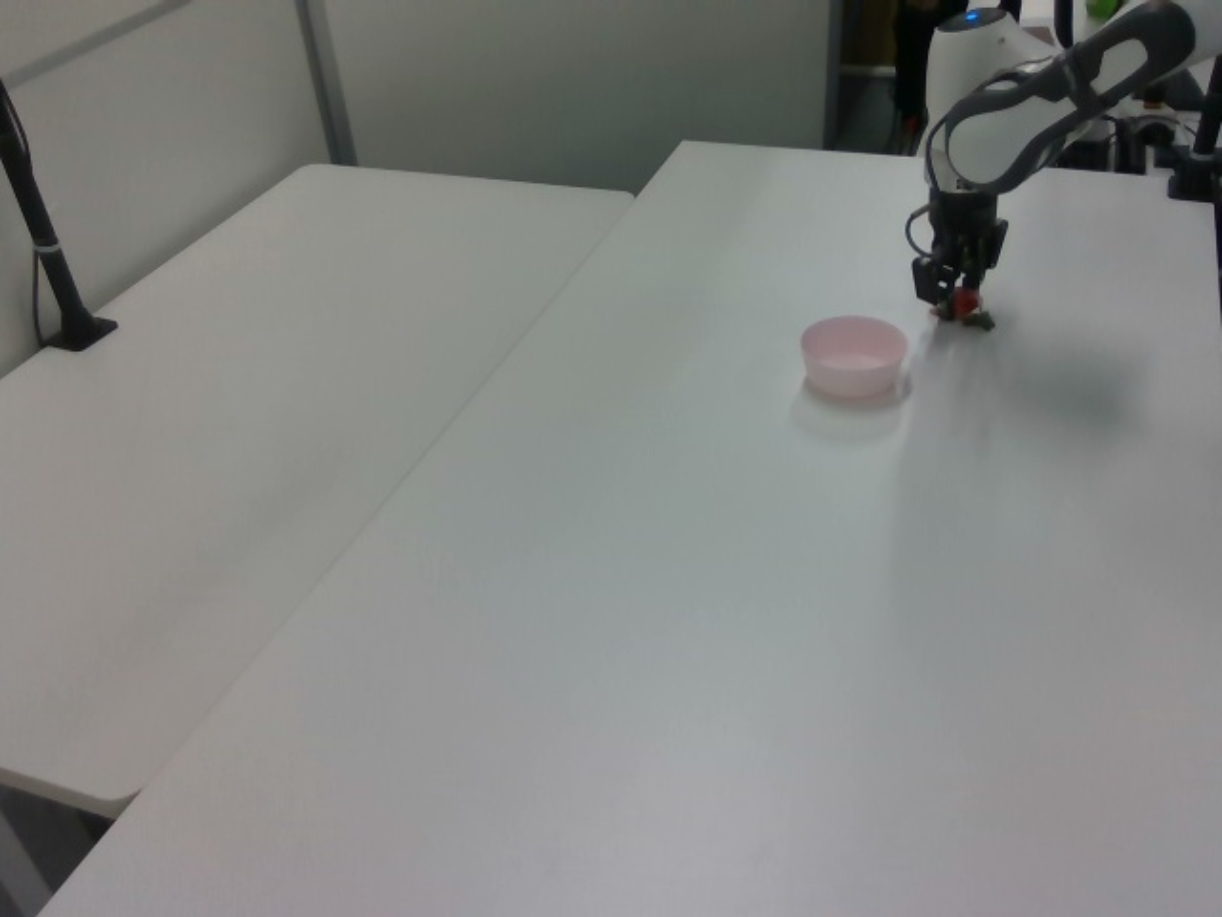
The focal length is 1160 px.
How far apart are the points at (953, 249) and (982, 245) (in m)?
0.042
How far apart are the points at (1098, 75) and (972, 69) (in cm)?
18.4
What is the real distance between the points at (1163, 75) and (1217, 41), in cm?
4.6
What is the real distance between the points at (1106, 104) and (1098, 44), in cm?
5.2
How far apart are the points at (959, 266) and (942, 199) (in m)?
0.086
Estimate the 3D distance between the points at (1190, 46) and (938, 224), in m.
0.371
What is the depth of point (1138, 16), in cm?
98.0
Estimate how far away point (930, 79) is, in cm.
122.0
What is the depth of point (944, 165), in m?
1.258
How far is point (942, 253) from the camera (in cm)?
132.7
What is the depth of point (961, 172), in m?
1.145
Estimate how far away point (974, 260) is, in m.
1.374
